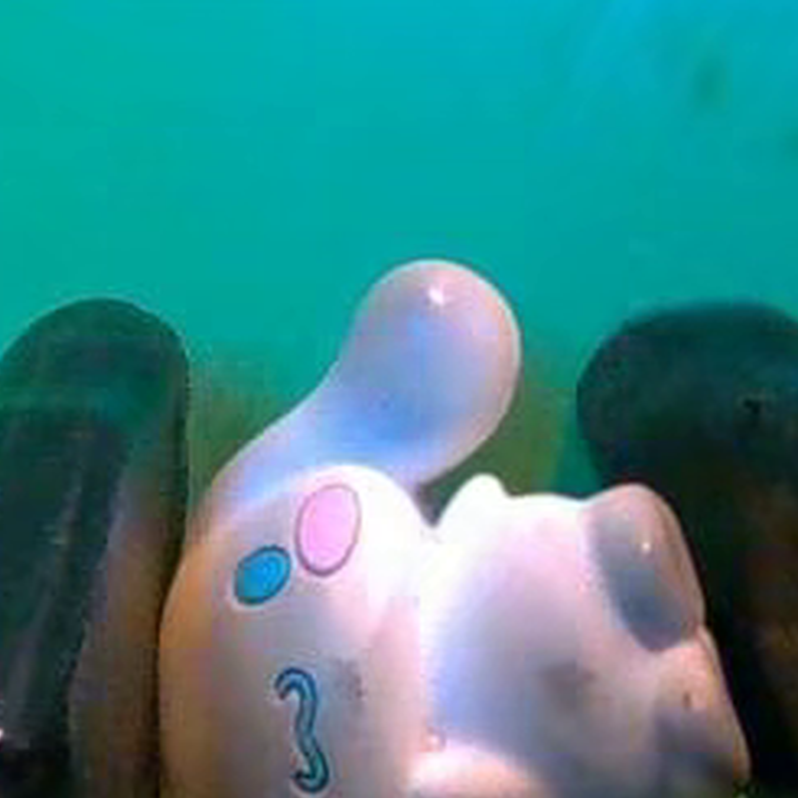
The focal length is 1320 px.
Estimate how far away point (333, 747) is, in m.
0.08
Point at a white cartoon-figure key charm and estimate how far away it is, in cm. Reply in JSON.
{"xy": [418, 708], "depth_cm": 8.0}
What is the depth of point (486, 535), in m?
0.08
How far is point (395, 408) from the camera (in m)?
0.09
